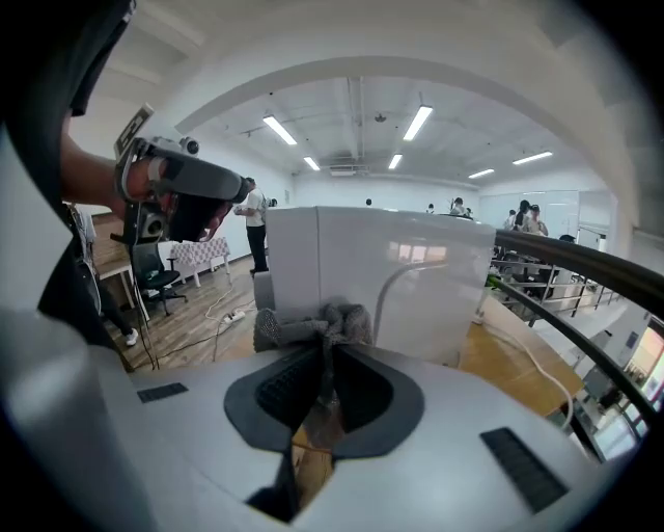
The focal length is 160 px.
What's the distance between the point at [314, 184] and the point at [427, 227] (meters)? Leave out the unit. 6.20
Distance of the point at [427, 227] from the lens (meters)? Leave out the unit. 0.12
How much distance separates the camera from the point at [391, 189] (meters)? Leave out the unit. 5.17
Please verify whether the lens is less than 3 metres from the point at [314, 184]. No
